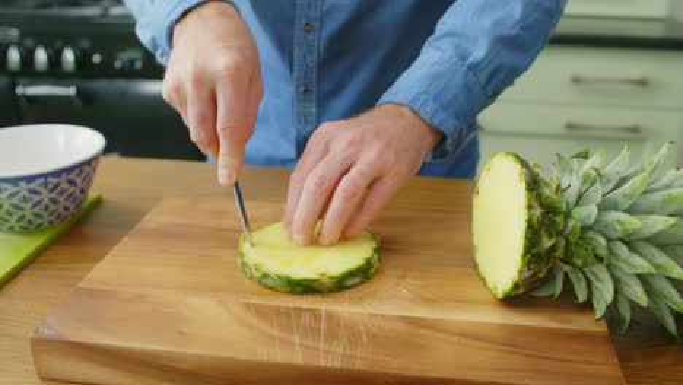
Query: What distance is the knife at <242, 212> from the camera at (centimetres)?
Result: Approximately 84.0 cm.
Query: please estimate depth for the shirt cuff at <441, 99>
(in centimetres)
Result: Its depth is about 82.6 cm.
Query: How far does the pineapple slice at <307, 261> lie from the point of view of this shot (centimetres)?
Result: Roughly 80.0 cm.
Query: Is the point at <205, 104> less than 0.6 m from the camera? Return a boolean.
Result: False
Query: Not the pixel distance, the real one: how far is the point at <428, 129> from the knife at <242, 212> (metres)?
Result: Looks like 0.174 m.
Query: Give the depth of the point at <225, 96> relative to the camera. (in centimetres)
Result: Maybe 78.8 cm.
